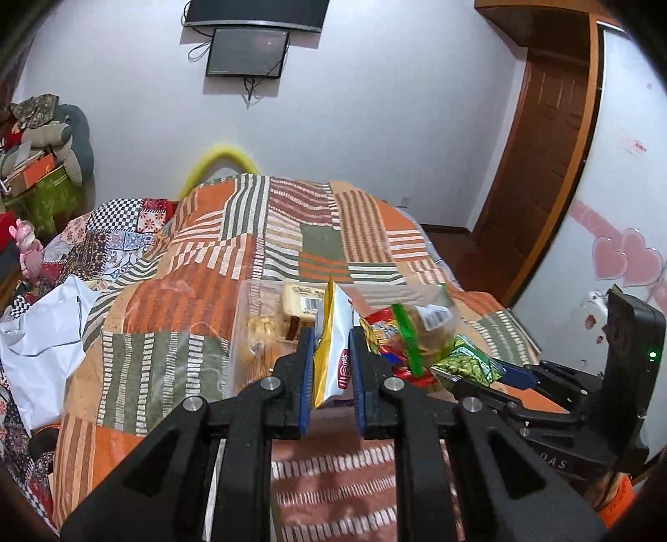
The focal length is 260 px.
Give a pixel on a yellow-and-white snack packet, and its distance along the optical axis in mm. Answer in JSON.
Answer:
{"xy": [334, 346], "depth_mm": 111}

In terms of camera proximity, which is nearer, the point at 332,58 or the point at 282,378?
the point at 282,378

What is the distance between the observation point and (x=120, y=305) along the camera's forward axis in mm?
244

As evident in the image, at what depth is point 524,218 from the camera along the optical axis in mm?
1597

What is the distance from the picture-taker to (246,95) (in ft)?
3.502

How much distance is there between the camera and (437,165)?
171.7 centimetres

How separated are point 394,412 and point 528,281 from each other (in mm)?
1479

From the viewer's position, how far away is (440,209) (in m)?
2.008

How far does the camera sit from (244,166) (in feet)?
4.278

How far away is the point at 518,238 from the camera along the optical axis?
166.9 cm

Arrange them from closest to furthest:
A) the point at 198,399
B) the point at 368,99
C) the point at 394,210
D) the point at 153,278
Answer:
1. the point at 198,399
2. the point at 153,278
3. the point at 394,210
4. the point at 368,99

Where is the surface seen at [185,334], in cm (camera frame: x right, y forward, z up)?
(-16.5, 24.3, -7.3)

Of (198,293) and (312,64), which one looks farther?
(312,64)

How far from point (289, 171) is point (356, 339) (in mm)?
1491

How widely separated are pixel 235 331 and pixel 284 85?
137.8 cm

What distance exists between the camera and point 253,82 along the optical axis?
102.6 centimetres

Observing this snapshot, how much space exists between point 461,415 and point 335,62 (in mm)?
1565

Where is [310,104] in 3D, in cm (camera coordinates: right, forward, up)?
(-13.3, 121.1, 91.9)
